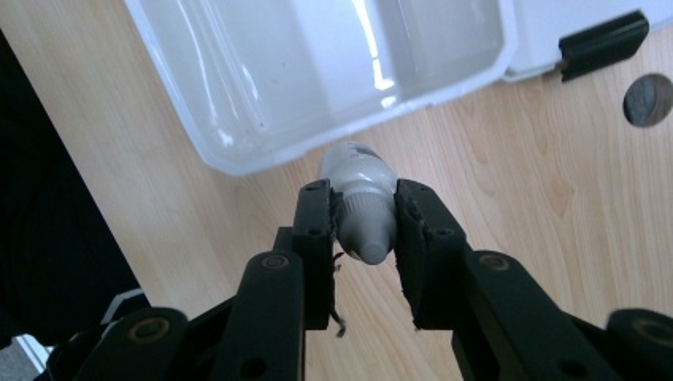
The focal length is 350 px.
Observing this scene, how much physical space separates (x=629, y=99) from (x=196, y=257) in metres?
0.430

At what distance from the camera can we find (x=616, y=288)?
36.1 cm

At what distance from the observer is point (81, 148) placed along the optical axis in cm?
29.6

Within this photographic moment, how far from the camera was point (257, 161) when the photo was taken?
182 mm

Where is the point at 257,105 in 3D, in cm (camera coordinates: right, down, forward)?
(-6.7, -7.2, 29.5)

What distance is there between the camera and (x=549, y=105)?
0.313 meters

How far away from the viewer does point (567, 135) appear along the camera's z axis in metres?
0.320

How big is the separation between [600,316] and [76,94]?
552 mm

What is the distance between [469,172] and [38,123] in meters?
0.467

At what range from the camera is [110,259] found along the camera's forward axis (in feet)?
1.341

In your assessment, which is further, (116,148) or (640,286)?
(640,286)

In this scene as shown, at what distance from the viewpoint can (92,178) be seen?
0.992 feet

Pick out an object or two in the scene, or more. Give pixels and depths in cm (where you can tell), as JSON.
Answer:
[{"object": "small white-grey bottle", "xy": [364, 210]}, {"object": "dark round disc", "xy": [646, 99], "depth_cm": 31.8}, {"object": "bin", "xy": [318, 72], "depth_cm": 29.2}]

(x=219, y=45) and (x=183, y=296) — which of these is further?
(x=183, y=296)

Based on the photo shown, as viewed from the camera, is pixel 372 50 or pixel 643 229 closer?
pixel 372 50

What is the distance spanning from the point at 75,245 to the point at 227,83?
0.947 ft

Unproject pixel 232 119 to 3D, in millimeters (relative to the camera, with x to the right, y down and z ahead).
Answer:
(-89, -60, 296)

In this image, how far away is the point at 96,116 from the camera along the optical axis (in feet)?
0.955
